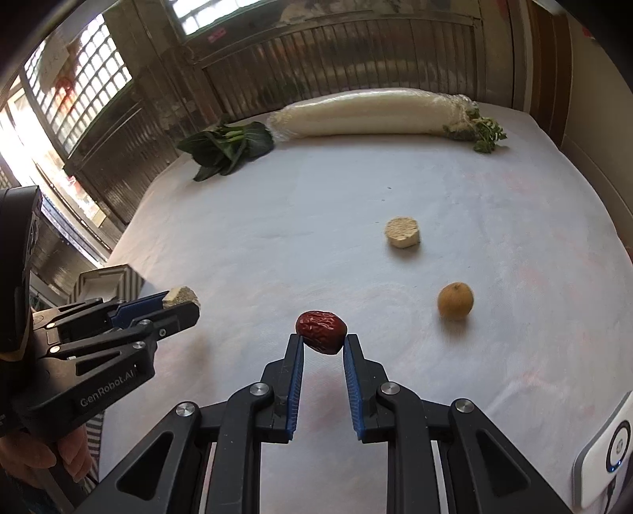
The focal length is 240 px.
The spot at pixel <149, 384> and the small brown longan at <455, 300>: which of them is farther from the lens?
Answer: the spot at pixel <149, 384>
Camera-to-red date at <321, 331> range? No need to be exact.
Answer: 12 cm
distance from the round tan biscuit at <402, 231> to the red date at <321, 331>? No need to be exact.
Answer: 11 cm
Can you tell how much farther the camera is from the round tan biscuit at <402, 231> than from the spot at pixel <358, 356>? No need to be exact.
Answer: 8 cm
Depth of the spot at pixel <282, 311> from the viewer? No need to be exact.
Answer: 19 cm
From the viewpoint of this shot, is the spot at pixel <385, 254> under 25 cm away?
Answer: yes
